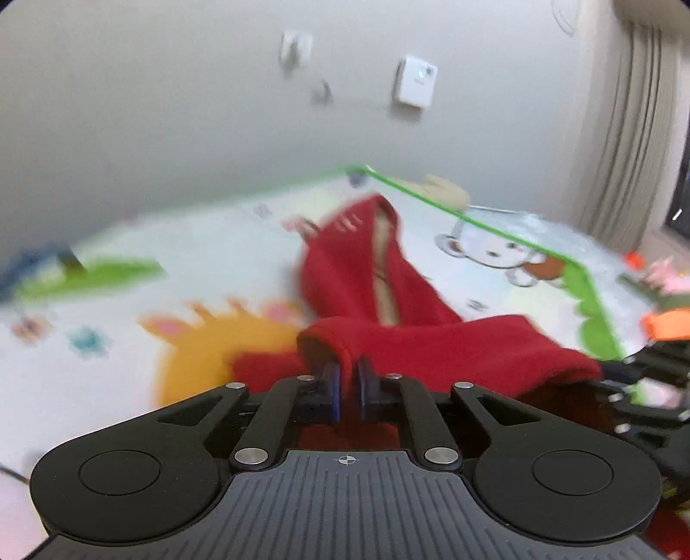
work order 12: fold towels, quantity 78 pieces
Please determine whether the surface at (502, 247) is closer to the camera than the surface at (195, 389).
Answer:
no
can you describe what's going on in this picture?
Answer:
a black gripper is in front of a crumpled red cloth item lying on a white mat with cartoon animals on it. behind it there's a plain pale wall with a couple of small white fixtures, and a curtain off to the right. part of another dark mechanical device shows at the right edge.
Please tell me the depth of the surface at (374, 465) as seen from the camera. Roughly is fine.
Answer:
6 centimetres
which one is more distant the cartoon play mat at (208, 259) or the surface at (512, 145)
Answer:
the surface at (512, 145)
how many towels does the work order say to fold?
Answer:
it says to fold 78 pieces.
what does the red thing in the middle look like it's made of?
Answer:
it looks like soft fabric.
